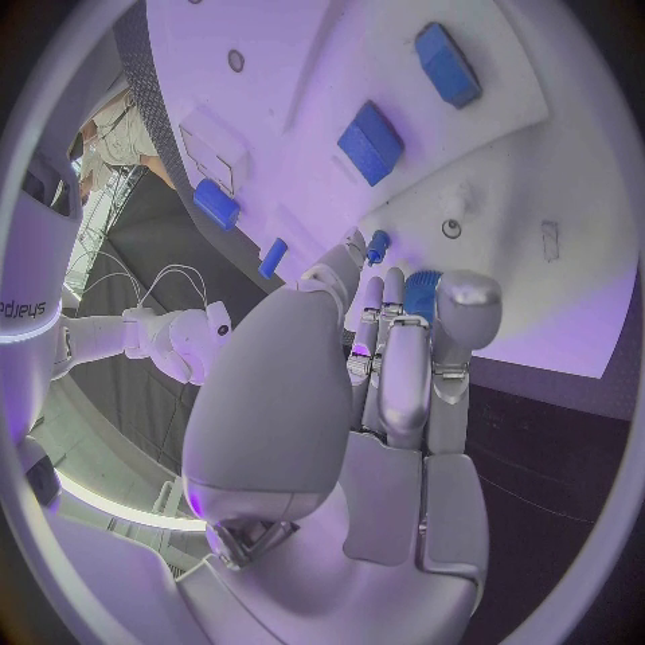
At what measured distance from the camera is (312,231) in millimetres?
147

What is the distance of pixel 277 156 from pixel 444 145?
0.344ft

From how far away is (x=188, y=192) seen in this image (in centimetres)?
28.6

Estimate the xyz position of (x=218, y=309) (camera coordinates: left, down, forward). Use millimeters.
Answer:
(180, -20, 272)

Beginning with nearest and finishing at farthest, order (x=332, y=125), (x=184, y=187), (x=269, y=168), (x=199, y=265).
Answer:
1. (x=332, y=125)
2. (x=269, y=168)
3. (x=184, y=187)
4. (x=199, y=265)

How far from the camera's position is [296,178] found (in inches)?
4.37

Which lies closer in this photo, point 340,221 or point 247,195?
point 340,221

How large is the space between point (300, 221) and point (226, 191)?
0.325 feet

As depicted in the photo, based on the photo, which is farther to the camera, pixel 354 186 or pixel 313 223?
pixel 313 223

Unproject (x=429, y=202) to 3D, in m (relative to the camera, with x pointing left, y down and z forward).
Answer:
(-0.048, -0.046, 0.069)

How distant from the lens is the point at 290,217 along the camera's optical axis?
5.95 inches

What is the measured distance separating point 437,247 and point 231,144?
16.1cm

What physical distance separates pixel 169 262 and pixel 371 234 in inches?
45.11

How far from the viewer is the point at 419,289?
0.100m

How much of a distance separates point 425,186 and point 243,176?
0.155 m

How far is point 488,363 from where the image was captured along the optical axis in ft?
0.470

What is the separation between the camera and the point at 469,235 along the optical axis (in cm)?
6.6

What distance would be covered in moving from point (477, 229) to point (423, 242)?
3.0 centimetres

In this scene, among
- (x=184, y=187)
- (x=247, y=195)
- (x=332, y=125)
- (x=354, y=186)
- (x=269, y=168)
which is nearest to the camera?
(x=332, y=125)

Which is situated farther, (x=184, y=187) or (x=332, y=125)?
(x=184, y=187)

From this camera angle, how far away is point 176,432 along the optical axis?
2.722ft

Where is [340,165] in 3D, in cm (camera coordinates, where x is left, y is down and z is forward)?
(-0.8, -6.9, 8.4)

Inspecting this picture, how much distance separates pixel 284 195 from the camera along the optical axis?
0.441 feet
